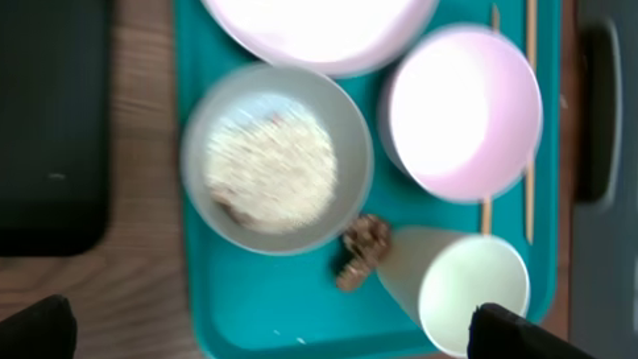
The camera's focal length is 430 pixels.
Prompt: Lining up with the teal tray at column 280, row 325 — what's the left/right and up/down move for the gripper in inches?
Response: right by 0 inches; down by 7 inches

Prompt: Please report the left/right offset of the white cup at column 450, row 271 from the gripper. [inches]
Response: right by 4 inches

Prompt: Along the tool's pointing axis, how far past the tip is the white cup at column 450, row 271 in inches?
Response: roughly 5 inches

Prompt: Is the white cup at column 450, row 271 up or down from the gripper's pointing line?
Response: down

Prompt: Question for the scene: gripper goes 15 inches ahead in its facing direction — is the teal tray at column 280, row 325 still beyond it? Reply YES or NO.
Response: NO

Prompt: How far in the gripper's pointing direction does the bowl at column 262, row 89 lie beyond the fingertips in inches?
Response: roughly 9 inches

